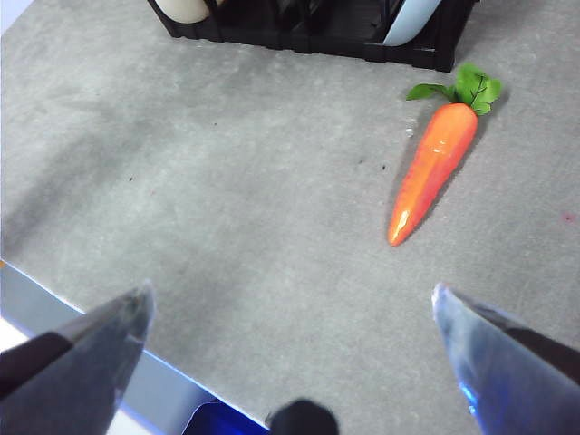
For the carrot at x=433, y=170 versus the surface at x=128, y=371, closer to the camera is the surface at x=128, y=371.
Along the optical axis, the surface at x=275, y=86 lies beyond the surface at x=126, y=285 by 65 millimeters.
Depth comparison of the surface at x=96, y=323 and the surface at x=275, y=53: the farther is the surface at x=275, y=53.
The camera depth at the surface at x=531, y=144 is 368 millimeters.
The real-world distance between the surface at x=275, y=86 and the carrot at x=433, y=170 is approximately 230 millimeters.
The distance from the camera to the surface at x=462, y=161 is 380 millimeters.
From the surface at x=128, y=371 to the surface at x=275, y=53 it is 474 millimeters.
